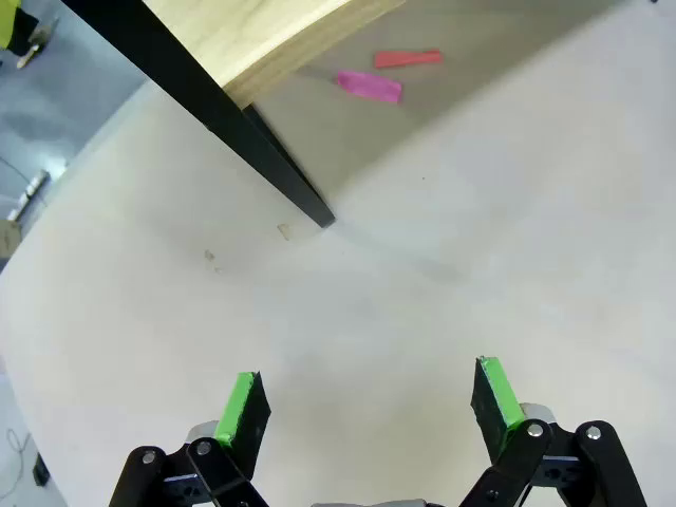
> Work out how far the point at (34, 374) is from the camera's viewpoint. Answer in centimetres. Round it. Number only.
29
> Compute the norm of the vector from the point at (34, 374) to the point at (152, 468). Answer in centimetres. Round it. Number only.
35
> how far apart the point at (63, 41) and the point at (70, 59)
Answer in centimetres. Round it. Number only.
26
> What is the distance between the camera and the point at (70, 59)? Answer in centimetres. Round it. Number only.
161
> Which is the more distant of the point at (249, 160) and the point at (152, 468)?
point at (249, 160)
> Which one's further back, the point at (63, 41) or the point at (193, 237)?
point at (63, 41)
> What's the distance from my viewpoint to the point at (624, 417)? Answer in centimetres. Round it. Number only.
20
